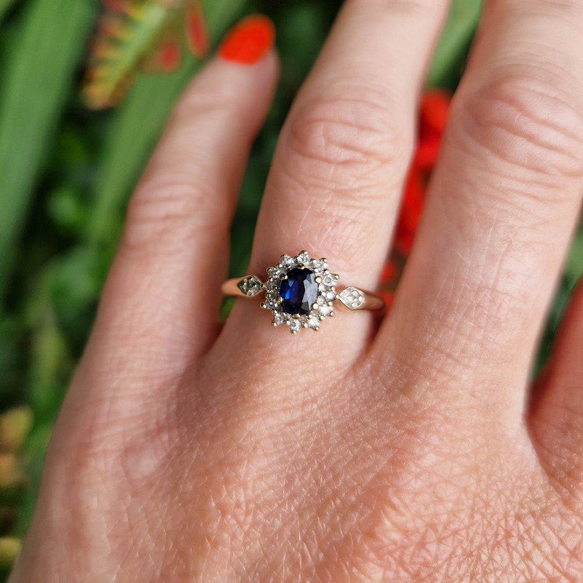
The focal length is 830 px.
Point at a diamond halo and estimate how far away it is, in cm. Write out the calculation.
Pixel: (320, 299)
Edge pixels: (294, 333), (305, 251)
Apparent span = √((305 − 294)² + (333 − 251)²) = 83 px
True span ≈ 1.0 cm
Depth = focal length × true span / apparent span = 830 × 1.0 / 83 = 10.0 cm
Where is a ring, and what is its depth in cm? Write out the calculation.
Pixel: (301, 292)
Edge pixels: (223, 284), (384, 301)
Apparent span = √((384 − 223)² + (301 − 284)²) = 162 px
True span ≈ 2.0 cm
Depth = focal length × true span / apparent span = 830 × 2.0 / 162 = 10.2 cm
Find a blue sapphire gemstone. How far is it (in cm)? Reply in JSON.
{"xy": [298, 291], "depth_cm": 10.1}
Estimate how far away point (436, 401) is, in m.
0.10
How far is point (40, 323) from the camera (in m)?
0.14
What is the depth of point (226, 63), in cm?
12.9
